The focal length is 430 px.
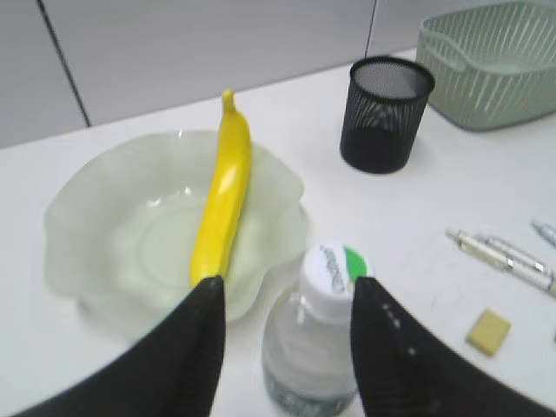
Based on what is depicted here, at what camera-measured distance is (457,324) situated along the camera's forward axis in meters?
0.343

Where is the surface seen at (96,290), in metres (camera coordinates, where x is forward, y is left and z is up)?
(0.319, 0.134, -0.073)

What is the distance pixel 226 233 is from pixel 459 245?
213mm

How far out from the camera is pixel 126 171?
400mm

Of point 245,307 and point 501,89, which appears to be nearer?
point 245,307

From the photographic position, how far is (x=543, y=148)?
19.43 inches

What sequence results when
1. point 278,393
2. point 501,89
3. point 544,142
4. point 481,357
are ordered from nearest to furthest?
point 278,393 < point 481,357 < point 501,89 < point 544,142

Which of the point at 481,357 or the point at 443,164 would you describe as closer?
the point at 481,357

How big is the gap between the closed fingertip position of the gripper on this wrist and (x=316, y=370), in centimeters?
10.8

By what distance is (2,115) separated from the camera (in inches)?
18.01

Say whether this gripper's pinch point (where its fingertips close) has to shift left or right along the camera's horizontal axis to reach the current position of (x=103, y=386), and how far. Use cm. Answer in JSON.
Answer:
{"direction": "left", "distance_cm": 3.0}

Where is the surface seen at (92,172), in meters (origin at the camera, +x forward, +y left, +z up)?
(0.378, 0.163, 0.018)

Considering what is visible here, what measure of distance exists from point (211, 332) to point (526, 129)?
534 mm

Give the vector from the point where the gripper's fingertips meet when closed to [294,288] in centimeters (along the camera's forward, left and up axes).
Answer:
(9.3, -0.6, -1.3)

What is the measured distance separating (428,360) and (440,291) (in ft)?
1.020

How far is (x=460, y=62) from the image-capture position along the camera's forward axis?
0.465 metres

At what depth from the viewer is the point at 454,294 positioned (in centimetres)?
36.2

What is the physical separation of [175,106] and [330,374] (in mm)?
420

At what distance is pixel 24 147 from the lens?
19.05 inches

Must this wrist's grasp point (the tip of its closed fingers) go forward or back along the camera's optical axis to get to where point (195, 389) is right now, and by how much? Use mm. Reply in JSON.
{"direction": "back", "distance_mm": 33}

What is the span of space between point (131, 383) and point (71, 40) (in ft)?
1.488

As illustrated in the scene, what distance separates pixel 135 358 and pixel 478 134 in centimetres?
51.7

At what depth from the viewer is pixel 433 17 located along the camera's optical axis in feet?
1.771

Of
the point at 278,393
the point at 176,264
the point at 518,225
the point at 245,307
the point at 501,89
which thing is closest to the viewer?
the point at 278,393

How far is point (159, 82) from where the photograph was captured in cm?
51.4

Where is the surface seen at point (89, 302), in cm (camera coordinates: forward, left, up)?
(29.8, 13.0, -7.6)
